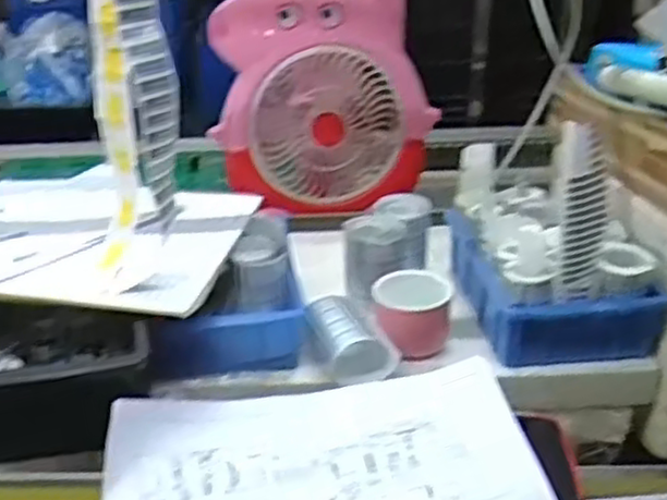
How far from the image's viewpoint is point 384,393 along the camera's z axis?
1.944 ft

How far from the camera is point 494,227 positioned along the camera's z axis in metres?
0.677

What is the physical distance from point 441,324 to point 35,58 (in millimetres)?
1027

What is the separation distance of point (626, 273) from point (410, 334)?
0.549 feet

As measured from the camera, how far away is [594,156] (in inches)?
22.92

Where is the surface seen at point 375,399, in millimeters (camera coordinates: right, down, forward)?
(31, 113, 589)

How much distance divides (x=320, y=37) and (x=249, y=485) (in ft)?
1.796

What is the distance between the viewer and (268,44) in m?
0.892

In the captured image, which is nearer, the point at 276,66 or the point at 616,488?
the point at 616,488

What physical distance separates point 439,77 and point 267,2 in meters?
0.693

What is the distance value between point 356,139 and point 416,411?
1.444 ft

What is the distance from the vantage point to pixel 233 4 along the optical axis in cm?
89.1

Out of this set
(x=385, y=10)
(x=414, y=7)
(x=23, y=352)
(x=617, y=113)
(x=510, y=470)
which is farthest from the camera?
(x=414, y=7)

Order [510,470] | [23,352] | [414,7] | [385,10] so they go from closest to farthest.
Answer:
1. [510,470]
2. [23,352]
3. [385,10]
4. [414,7]

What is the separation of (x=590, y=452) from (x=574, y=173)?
0.238 meters

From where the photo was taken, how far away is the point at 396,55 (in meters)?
0.911

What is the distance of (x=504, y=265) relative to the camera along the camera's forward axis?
2.079 feet

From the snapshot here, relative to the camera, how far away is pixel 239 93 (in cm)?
90.5

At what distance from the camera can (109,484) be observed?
520 mm

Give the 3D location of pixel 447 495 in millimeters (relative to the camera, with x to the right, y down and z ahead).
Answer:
(74, 163, 522)

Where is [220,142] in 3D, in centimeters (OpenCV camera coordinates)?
(-13.6, -12.9, 92.6)

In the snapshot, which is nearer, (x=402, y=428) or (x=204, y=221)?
(x=402, y=428)

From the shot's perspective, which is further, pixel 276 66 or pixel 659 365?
pixel 276 66
